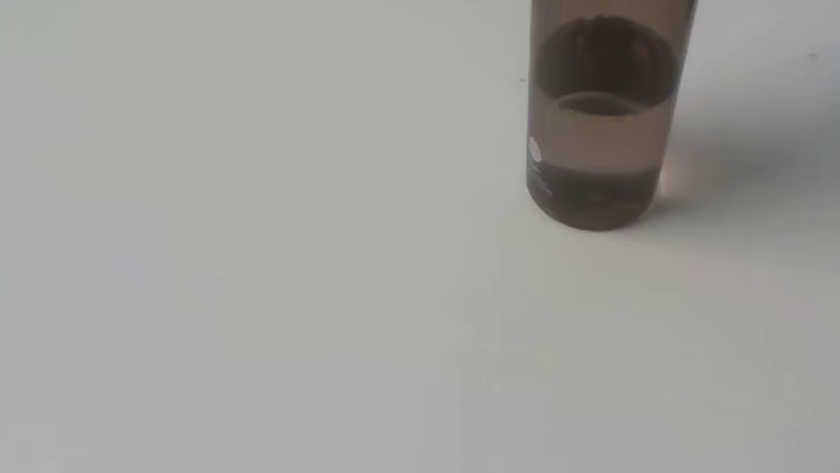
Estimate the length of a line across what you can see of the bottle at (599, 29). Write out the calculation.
Real size ~ 5.9 cm
Endpoints: (532, 28), (689, 32)
Apparent size = sqrt((689 - 532)**2 + (32 - 28)**2) = 157 px
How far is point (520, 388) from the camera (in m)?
0.424
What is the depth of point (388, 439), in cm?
40.9
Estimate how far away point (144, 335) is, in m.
0.439
